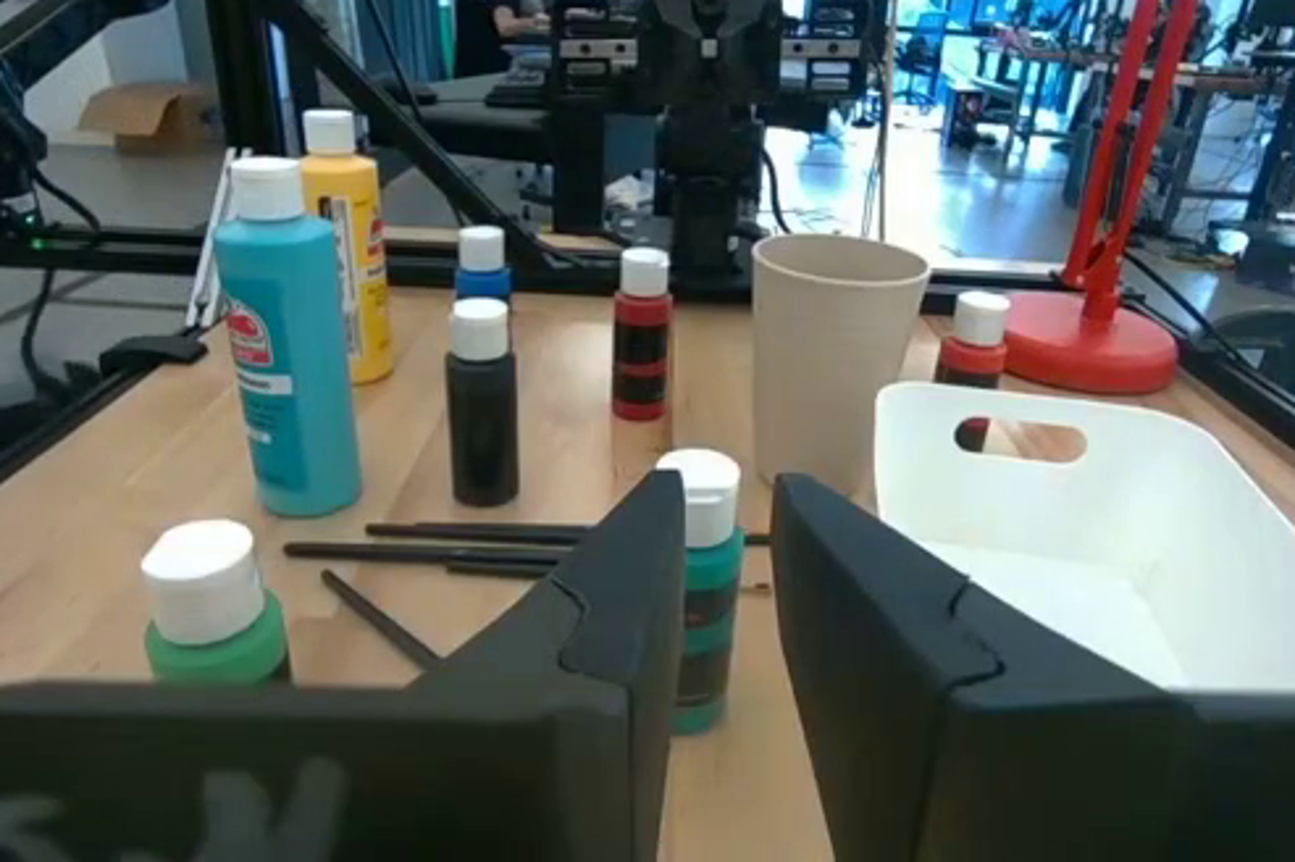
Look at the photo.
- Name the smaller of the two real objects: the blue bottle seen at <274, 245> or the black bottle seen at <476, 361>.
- The black bottle.
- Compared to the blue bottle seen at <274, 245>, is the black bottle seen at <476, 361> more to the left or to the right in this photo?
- Right.
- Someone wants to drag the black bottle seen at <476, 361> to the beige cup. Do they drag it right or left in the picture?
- Right.
